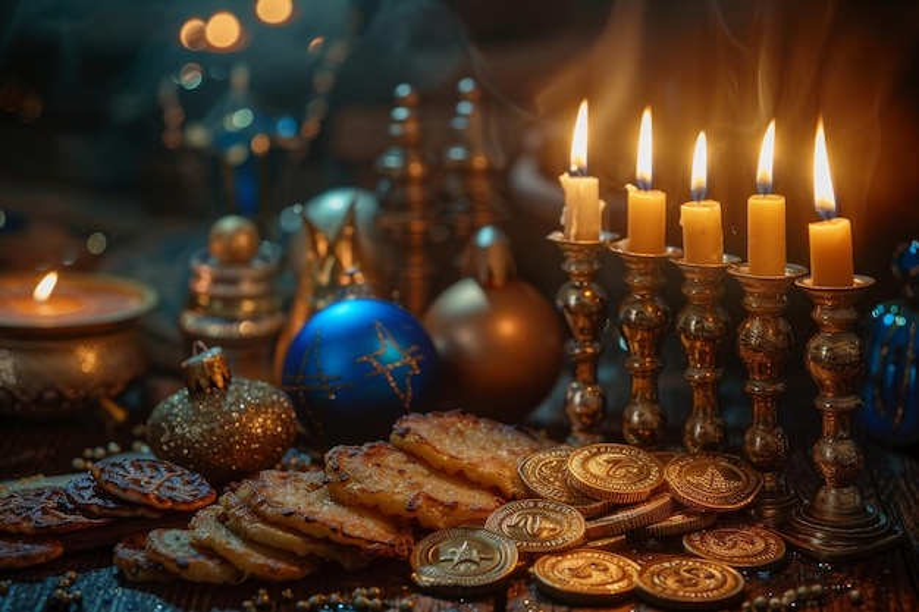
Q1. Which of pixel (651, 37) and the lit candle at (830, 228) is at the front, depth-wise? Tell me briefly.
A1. The lit candle at (830, 228), I think.

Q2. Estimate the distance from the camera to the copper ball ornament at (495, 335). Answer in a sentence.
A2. The camera is 91.0 cm from the copper ball ornament at (495, 335).

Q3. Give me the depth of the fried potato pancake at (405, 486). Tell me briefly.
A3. Approximately 78.5 cm.

